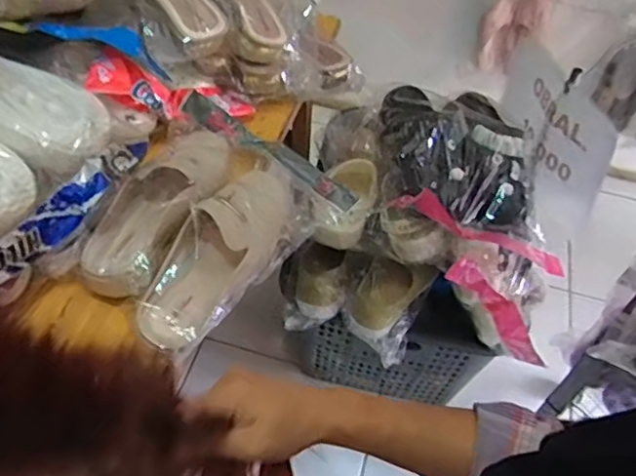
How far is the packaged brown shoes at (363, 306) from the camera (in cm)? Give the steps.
Opposite edges: (280, 267), (414, 318)
Actual size ≈ 22.5 cm
Size in the image = √((414 - 280)² + (318 - 267)²) = 143 px
Focal length ≈ 590 px
Distance = focal length × actual size / size in the image = 590 × 22.5 / 143 = 92.8 cm
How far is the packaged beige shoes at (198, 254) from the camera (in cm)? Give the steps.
Opposite edges: (277, 164), (144, 338)
Actual size ≈ 23.9 cm
Size in the image = √((277 - 144)² + (338 - 164)²) = 219 px
Distance = focal length × actual size / size in the image = 590 × 23.9 / 219 = 64.4 cm
